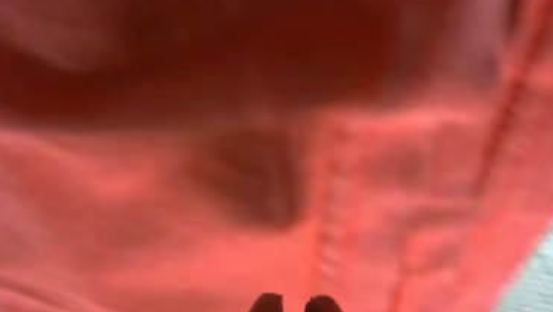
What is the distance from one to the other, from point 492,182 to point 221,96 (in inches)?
2.32

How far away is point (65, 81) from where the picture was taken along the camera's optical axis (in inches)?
4.30

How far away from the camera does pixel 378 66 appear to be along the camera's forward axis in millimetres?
89

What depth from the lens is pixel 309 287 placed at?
0.13 m

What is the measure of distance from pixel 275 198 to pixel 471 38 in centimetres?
5.5

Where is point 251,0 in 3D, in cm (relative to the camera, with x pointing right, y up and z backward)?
(-0.5, 2.8, -8.8)

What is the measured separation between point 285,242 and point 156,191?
0.112 ft

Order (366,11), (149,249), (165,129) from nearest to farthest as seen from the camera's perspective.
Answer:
1. (366,11)
2. (165,129)
3. (149,249)

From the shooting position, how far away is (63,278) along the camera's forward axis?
156 millimetres

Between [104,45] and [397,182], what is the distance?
68 mm

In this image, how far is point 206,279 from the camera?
136mm

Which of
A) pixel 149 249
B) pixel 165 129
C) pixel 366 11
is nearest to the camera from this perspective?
pixel 366 11

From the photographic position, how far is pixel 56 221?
141 millimetres

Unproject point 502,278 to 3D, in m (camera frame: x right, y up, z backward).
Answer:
(0.054, -0.029, -0.114)

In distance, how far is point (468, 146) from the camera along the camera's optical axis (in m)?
0.10

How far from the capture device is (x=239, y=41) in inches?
3.66

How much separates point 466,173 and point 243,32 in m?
0.05

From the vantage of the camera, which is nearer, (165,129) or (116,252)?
(165,129)

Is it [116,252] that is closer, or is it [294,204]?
[294,204]

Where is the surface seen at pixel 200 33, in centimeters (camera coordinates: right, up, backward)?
(-1.5, 2.4, -9.5)

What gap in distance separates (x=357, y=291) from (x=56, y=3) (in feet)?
0.32

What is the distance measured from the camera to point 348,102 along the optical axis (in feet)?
0.31

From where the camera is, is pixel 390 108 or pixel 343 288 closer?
pixel 390 108
